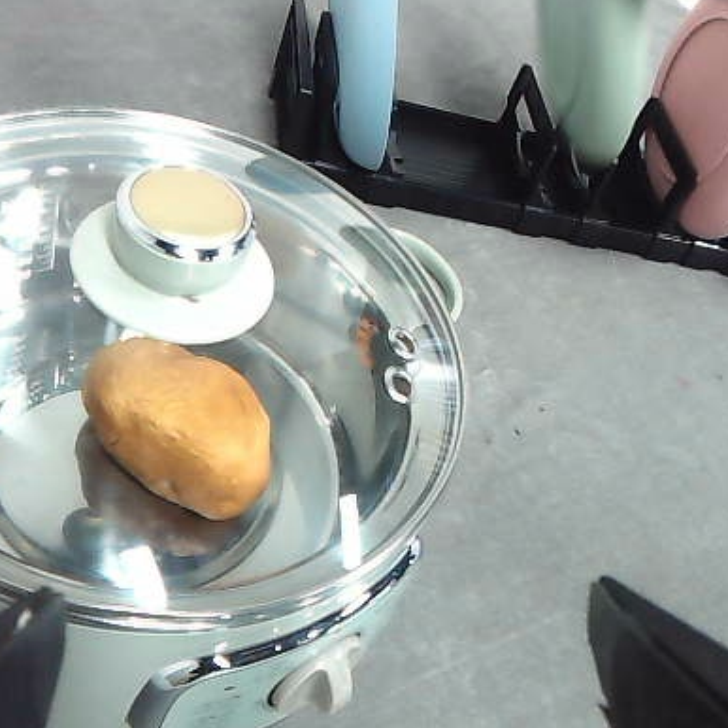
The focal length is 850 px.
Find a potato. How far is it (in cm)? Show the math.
Position in the image: (178, 417)
Endpoints: (85, 376), (271, 469)
Size in the image = sqrt((271 - 85)^2 + (469 - 376)^2) = 208 px
Physical size: about 8.7 cm
Distance = focal length * physical size / size in the image = 850 * 8.7 / 208 = 35.6 cm
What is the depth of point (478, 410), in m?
0.546
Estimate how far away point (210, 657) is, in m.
0.272
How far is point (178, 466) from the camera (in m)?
0.349
